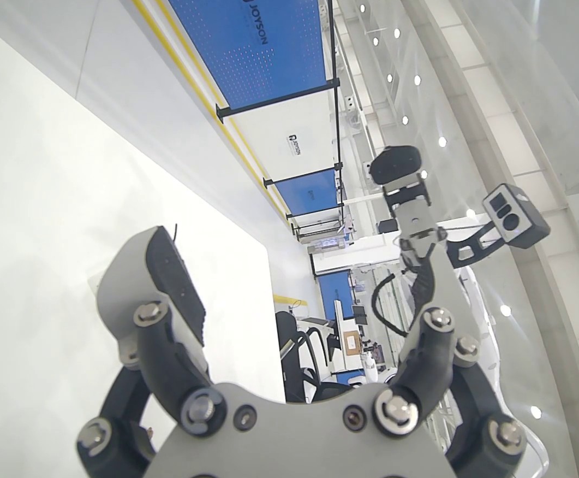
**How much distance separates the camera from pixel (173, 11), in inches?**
65.4

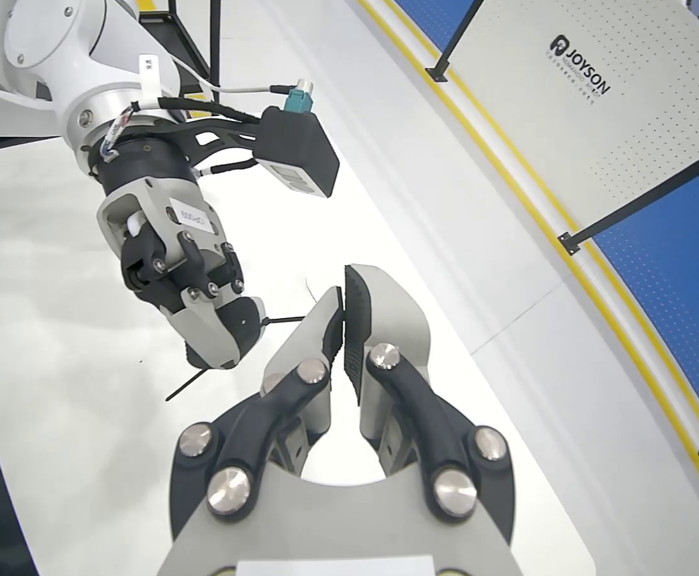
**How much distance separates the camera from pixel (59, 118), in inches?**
7.0

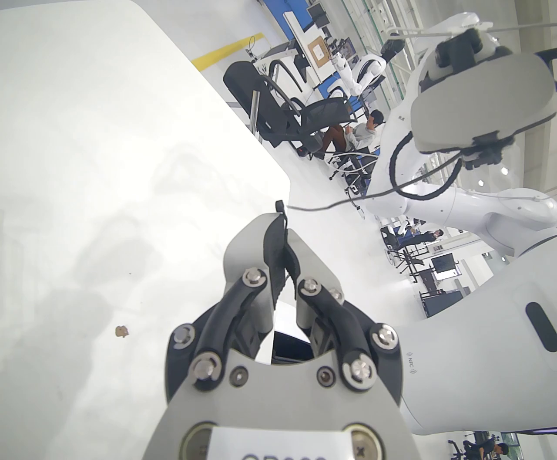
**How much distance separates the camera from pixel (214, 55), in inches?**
80.7

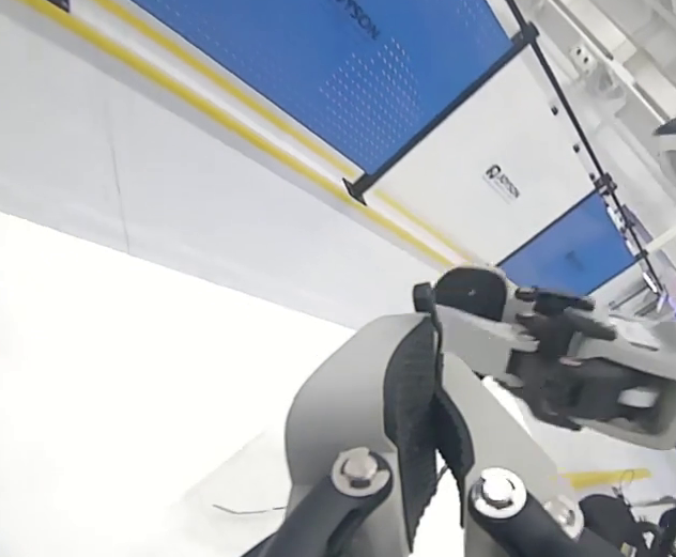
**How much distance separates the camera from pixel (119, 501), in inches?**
11.0

